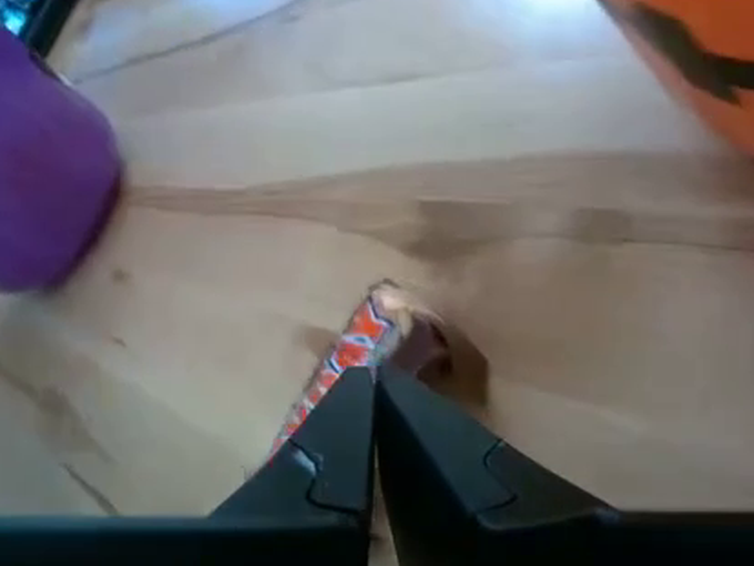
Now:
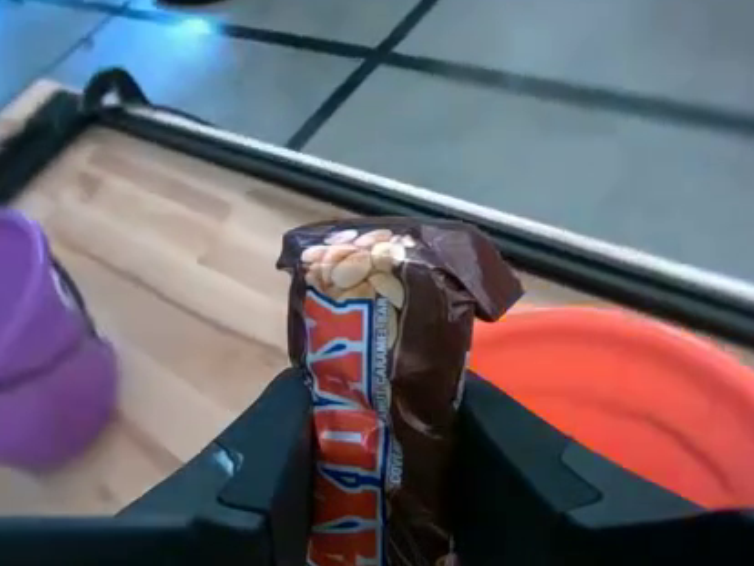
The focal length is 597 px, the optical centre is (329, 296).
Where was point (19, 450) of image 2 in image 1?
out of view
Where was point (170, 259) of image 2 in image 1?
[166, 17]
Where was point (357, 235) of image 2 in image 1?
moved
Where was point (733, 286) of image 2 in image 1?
out of view
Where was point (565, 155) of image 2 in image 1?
out of view
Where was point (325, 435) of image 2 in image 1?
moved
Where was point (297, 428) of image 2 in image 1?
on the gripper
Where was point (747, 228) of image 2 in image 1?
out of view
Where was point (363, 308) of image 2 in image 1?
moved
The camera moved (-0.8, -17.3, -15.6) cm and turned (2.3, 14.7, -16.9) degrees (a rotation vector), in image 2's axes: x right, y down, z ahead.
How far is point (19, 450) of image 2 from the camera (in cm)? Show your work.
Match in image 1: out of view, so can't triangulate
Depth by eye ≈ 38.8 cm
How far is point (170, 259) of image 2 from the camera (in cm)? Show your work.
Match in image 1: (166, 17)
Lens distortion: small
With the camera's turn undone = (166, 17) rotated by (-2.3, -14.7, 16.9) degrees = (89, -39)
Disparity in y = -39 - 259 = -298 px
Pixels from centre = -39 - 296 = -335 px
Depth = (focal length · move down - pixels from centre · move ahead) / disparity = (597 · (-17.3) - (-335) · (-15.6)) / (-298) = (-10328.1 - 5226) / (-298) = -15554.1 / (-298) = 52.2 cm
